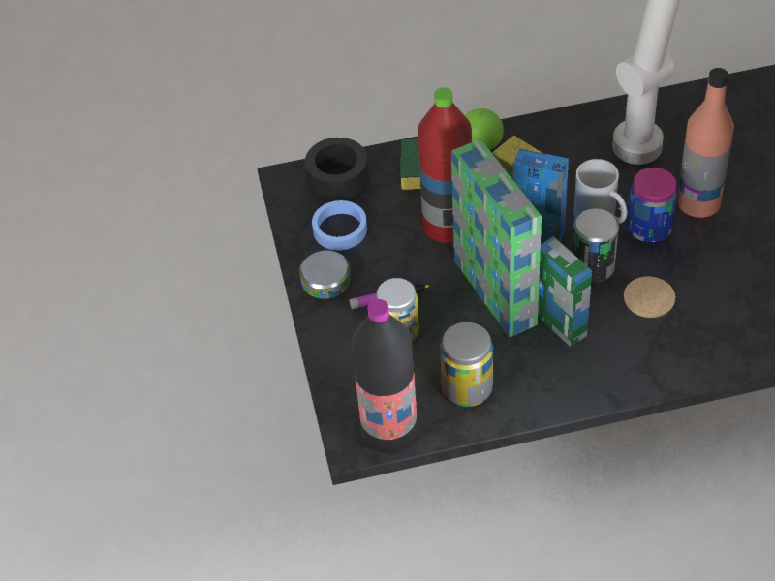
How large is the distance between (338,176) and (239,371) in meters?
0.753

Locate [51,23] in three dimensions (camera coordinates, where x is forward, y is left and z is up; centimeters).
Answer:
(405.8, 89.5, 71.2)

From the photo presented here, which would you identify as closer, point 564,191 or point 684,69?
point 564,191

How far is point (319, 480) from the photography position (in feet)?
10.193

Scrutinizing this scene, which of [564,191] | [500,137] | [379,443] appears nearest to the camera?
[379,443]

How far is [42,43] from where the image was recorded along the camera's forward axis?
13.157ft

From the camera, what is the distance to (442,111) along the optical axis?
2.433m

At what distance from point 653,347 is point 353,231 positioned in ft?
1.848

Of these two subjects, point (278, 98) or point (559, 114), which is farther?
point (278, 98)

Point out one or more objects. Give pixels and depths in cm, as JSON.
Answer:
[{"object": "mug", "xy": [598, 188], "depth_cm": 256.5}]

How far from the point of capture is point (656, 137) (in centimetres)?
272.1

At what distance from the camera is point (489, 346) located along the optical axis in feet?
7.667

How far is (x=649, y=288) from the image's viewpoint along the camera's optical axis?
2.544m

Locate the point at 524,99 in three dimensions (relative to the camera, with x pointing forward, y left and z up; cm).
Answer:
(377.9, -34.0, 47.5)

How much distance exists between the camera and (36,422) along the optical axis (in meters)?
3.236

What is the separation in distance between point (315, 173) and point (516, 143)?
36.8 centimetres

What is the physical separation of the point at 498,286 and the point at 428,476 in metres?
0.763

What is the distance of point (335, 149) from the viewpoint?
2.746m
